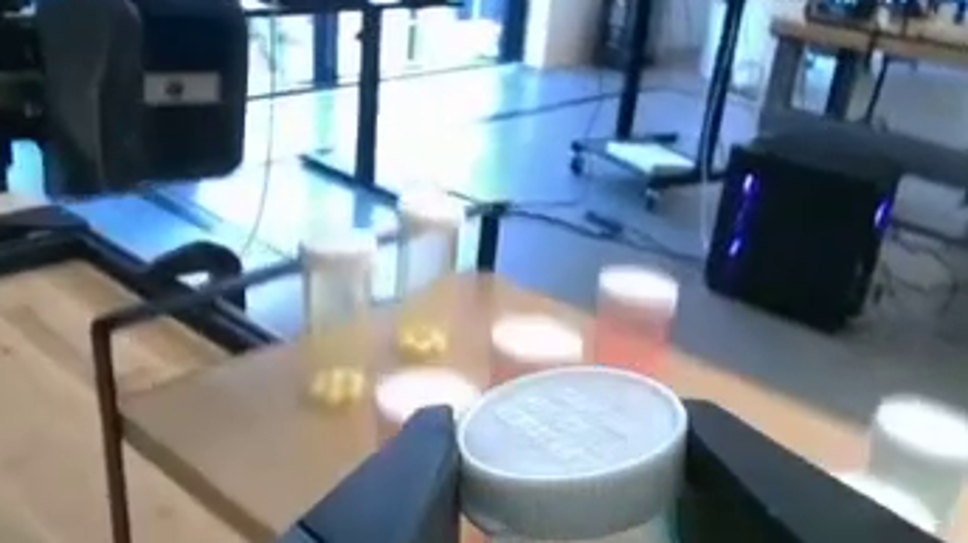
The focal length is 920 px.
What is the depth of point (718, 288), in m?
2.928
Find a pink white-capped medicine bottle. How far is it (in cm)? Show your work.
Location: (634, 288)
Edge pixels: (598, 313), (670, 325)
Size in the image = √((670 - 598)² + (325 - 313)²) = 73 px
Actual size ≈ 2.4 cm
Distance from the camera = focal length × actual size / size in the image = 920 × 2.4 / 73 = 30.2 cm
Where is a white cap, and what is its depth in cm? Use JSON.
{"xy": [572, 434], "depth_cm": 9.8}
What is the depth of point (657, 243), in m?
3.224
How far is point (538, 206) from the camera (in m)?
3.419
